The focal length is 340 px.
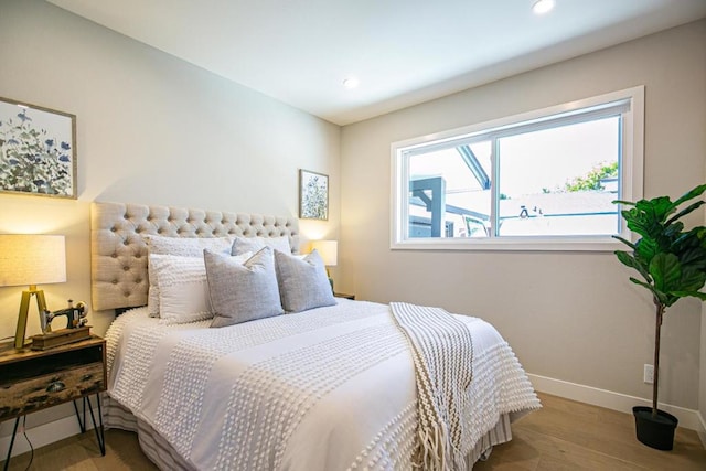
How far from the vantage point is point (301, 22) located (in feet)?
7.29

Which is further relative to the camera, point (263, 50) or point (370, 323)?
point (263, 50)

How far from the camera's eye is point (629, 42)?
7.88ft

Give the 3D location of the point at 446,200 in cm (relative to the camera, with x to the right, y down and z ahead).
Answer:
(96, -36, 349)

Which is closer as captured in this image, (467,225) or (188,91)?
(188,91)

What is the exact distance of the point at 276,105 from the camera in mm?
3406

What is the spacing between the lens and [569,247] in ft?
8.57

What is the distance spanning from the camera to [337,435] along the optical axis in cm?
97

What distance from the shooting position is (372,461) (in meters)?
0.98

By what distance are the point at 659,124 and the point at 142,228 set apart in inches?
142

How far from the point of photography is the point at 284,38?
2379 mm

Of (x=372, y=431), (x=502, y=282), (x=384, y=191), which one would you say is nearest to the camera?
(x=372, y=431)

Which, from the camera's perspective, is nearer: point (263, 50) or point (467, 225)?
point (263, 50)

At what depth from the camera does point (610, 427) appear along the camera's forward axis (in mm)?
2188

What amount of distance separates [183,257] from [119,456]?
1.14 meters

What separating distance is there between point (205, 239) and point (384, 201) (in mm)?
1925

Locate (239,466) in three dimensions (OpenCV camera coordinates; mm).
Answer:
(-380, 775, 1141)

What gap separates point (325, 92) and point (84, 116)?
6.23 ft

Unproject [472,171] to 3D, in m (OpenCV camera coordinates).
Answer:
(1.16, -0.62, 3.29)

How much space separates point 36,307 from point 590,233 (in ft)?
12.4

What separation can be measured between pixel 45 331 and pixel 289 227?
2.03 meters

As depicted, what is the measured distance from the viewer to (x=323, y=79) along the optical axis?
299 centimetres

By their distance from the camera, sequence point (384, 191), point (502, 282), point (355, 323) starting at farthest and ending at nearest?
point (384, 191)
point (502, 282)
point (355, 323)
